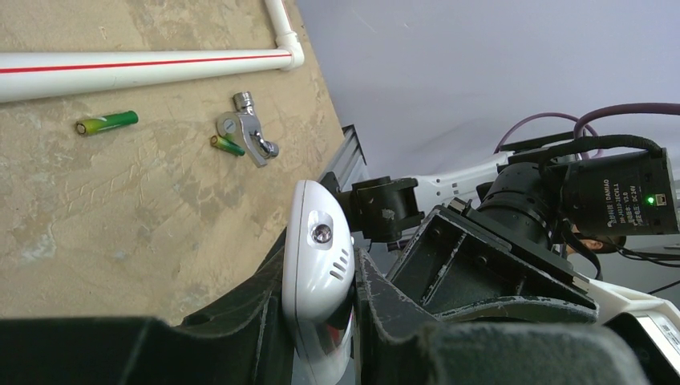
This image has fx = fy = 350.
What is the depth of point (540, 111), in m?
0.678
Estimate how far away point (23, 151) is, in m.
0.199
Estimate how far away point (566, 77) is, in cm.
64.3
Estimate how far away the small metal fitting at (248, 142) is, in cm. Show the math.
True size ≈ 6.4 cm
Edges: (232, 111), (261, 166)
Size in the image = √((261 − 232)² + (166 − 111)²) = 62 px
Distance from the camera = focal length × true size ÷ size in the image = 350 × 6.4 ÷ 62 = 36.1 cm
